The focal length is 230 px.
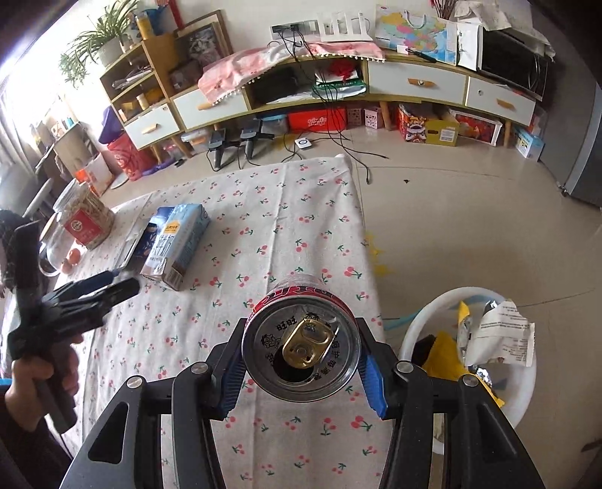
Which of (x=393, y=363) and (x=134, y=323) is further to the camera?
(x=134, y=323)

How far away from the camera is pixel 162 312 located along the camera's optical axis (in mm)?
250

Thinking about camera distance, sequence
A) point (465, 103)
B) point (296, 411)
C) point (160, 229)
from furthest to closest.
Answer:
point (465, 103) > point (160, 229) > point (296, 411)

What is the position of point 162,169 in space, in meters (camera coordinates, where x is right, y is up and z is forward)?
(-0.868, 0.591, 1.164)

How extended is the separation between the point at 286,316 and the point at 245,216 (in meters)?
0.235

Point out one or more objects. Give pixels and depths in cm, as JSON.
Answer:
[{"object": "white bin", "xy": [421, 327], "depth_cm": 19.9}]

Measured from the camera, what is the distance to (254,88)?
82.8 cm

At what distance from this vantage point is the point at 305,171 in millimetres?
332

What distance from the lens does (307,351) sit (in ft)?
0.304

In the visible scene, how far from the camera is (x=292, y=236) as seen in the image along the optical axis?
0.890ft

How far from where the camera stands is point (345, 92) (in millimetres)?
755

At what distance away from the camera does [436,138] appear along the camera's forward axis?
81.7cm

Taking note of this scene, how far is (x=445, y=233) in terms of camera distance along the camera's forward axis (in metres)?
0.600

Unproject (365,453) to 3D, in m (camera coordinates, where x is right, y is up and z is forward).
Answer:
(0.054, -0.161, 0.143)

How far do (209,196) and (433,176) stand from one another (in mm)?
786

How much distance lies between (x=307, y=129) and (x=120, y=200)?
124.9cm

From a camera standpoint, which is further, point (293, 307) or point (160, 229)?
point (160, 229)

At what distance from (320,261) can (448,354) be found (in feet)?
0.607
